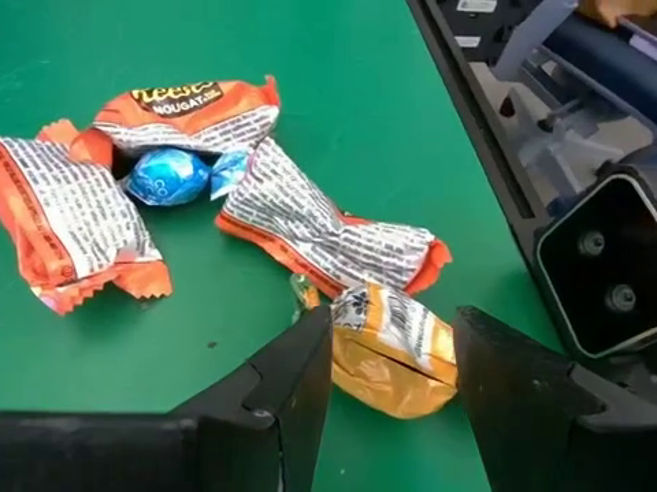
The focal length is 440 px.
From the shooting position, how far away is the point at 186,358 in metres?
0.126

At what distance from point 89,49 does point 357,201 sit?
0.137 meters

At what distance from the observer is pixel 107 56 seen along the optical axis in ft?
0.635

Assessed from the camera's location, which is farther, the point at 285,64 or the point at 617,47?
the point at 617,47

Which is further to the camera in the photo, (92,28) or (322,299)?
(92,28)

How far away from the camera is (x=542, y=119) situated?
1.154 meters

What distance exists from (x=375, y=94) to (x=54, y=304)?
0.152 m

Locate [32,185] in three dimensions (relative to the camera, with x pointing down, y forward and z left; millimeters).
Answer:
(-17, 125, 83)

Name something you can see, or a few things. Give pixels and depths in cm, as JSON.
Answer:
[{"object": "blue ball lollipop", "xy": [167, 175], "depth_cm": 14.1}, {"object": "yellow-wrapped candy", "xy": [393, 353], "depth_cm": 11.0}]

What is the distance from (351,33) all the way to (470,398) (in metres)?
0.197

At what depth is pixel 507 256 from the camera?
0.160m

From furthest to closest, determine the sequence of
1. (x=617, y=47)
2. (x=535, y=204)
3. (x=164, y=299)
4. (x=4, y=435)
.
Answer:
(x=617, y=47) > (x=535, y=204) > (x=164, y=299) > (x=4, y=435)

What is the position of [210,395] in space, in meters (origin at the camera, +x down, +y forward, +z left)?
(0.021, 0.062, 0.017)

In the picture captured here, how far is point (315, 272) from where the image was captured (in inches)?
5.30

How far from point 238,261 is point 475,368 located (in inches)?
3.32

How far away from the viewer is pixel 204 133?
0.151 m

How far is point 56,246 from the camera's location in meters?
0.117

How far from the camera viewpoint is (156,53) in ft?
0.652
